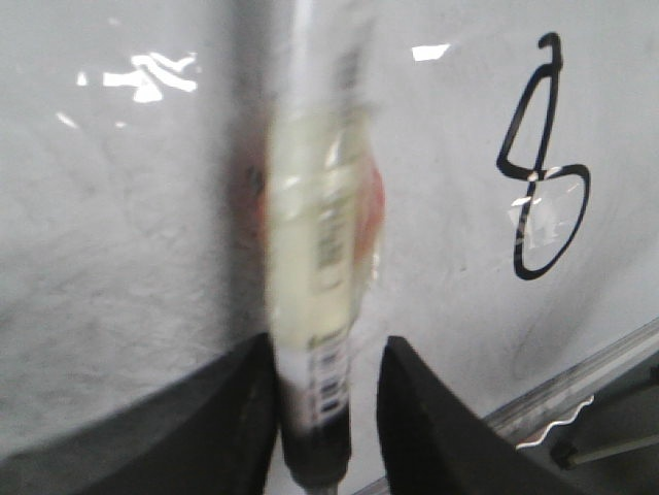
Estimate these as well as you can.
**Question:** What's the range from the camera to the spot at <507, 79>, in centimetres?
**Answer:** It's about 14.0 cm away.

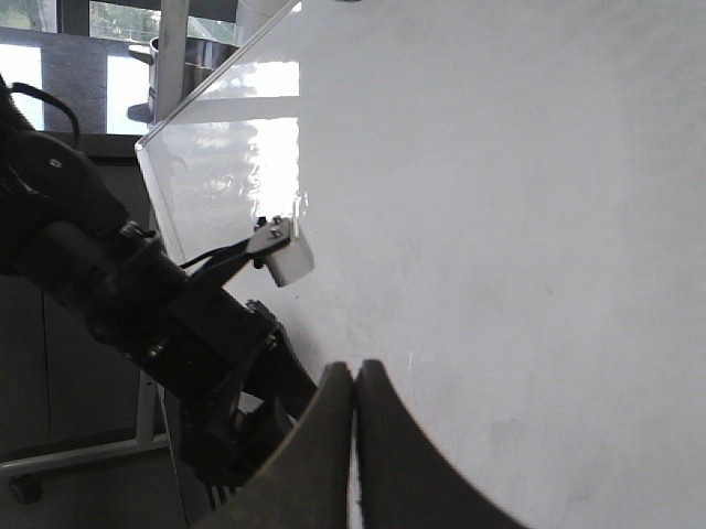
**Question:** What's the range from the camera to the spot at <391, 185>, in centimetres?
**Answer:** It's about 48.6 cm away.

